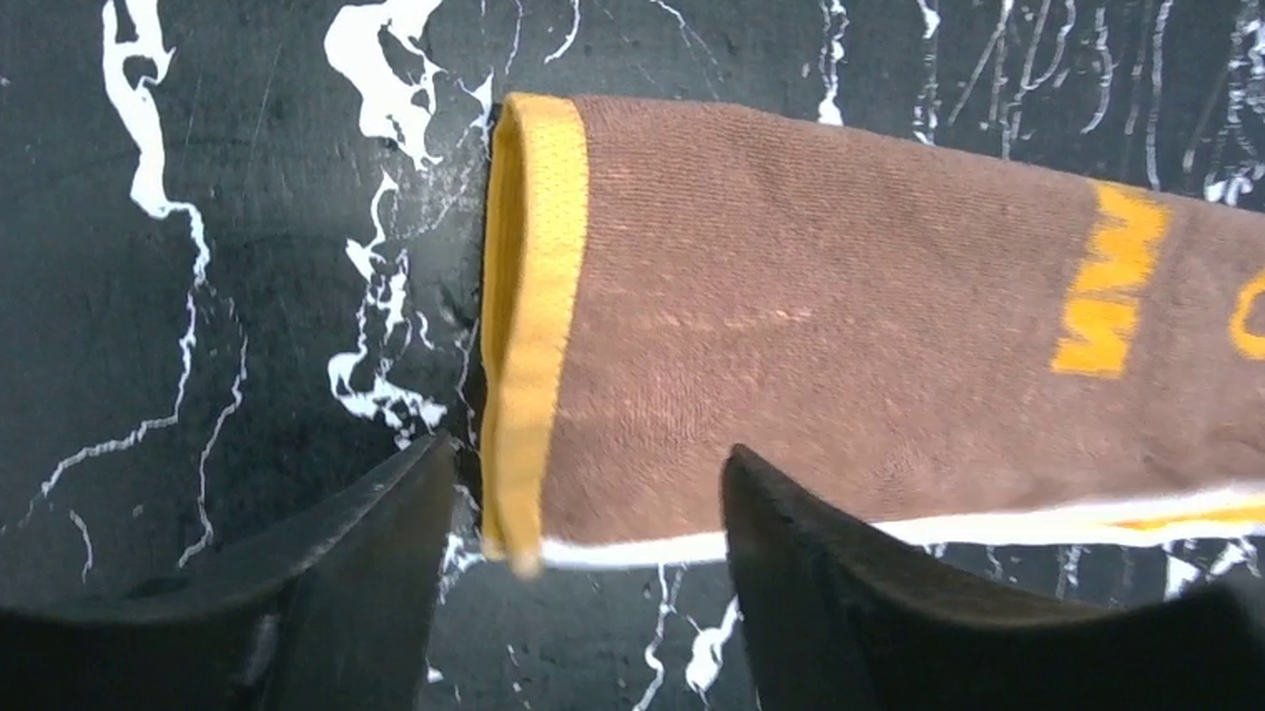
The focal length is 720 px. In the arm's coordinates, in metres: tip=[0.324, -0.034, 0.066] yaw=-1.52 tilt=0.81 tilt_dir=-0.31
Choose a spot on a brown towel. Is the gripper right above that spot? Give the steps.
Brown towel: at (994, 338)
Going straight down, the gripper lands at: (540, 424)
Gap right in the image: about 0.156 m
Gap up in the image: about 0.015 m
Image right, in the arm's axes = (cos(yaw), sin(yaw)) = (cos(-1.52), sin(-1.52)) = (0.051, -0.999)
Image up, in the arm's axes = (-sin(yaw), cos(yaw)) = (0.999, 0.051)
Move = gap right * image right + gap up * image up = 0.156 * (0.051, -0.999) + 0.015 * (0.999, 0.051) = (0.023, -0.155) m
New position = tip + move = (0.324, -0.034) + (0.023, -0.155) = (0.347, -0.189) m
Distance to move = sqrt(0.023^2 + (-0.155)^2) = 0.157 m
Lined up (within 0.02 m)? 0.157 >= 0.02, so no
